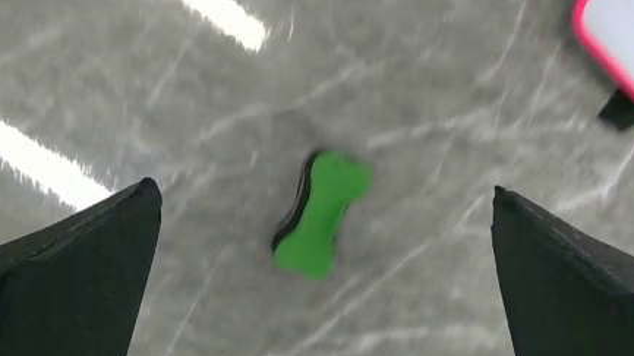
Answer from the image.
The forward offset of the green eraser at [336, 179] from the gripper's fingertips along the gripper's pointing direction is 4.3 in.
